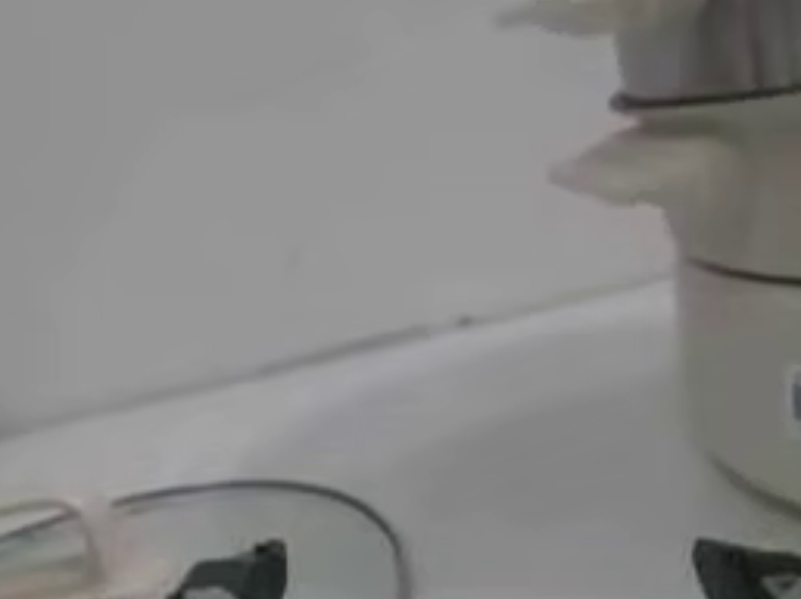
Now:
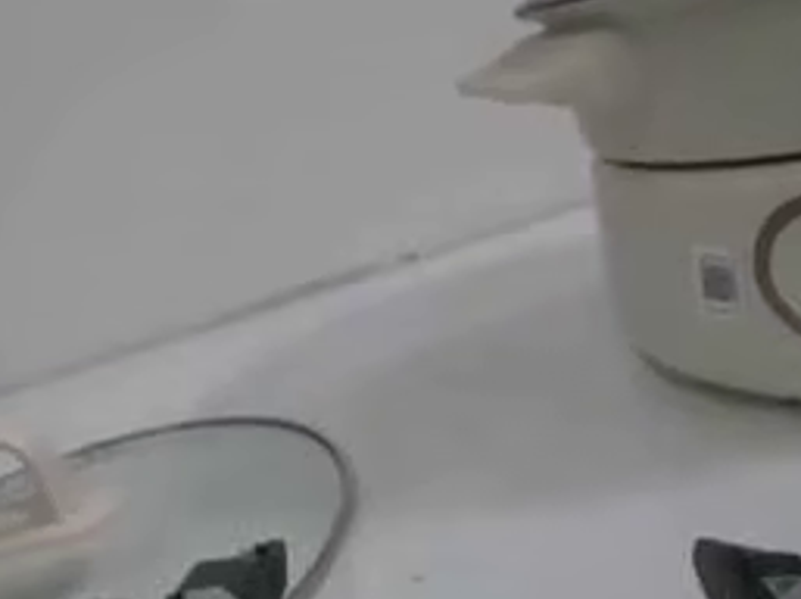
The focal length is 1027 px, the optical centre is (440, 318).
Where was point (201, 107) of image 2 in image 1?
[271, 159]
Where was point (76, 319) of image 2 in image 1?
[128, 359]
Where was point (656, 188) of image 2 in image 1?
[750, 300]
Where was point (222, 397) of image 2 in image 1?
[273, 457]
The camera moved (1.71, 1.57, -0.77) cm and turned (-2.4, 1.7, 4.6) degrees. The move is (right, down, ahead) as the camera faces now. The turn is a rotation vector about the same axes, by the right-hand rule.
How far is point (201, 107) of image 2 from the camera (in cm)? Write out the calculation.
In image 1: (271, 159)
Lens distortion: small
Without the rotation = (271, 159) rotated by (2.4, -1.7, -4.6) degrees = (224, 129)
Shift in x = 224 - 201 = 23 px
Pixels from centre = 224 - 440 = -216 px
Depth = (focal length * move right - pixels from centre * move ahead) / shift = (1027 * 1.71 - (-216) * (-0.77)) / 23 = (1756.17 - 166.32) / 23 = 1589.85 / 23 = 69.1 cm
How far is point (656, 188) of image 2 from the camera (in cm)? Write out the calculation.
In image 1: (750, 300)
Lens distortion: small
Without the rotation = (750, 300) rotated by (2.4, -1.7, -4.6) degrees = (714, 234)
Shift in x = 714 - 656 = 58 px
Pixels from centre = 714 - 440 = 274 px
Depth = (focal length * move right - pixels from centre * move ahead) / shift = (1027 * 1.71 - 274 * (-0.77)) / 58 = (1756.17 - (-210.98)) / 58 = 1967.15 / 58 = 33.9 cm
